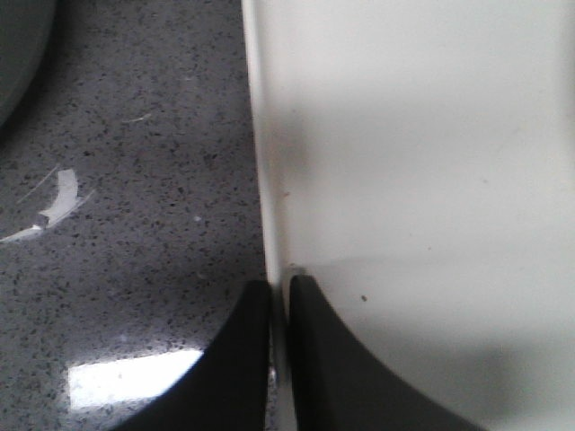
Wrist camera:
the surface at (426, 99)–the surface at (44, 351) distance = 204 millimeters
the surface at (220, 285)–the surface at (108, 366) distance = 54 millimeters
the surface at (358, 59)–the surface at (347, 231) distance = 59 millimeters
the surface at (44, 351) range from camera = 214 millimeters
the surface at (220, 285) depth = 180 millimeters
lens-to-surface at (347, 231) distance = 155 millimeters
farther one between the surface at (426, 99) and the surface at (108, 366) = The surface at (108, 366)
depth reading for the surface at (495, 342) = 146 millimeters
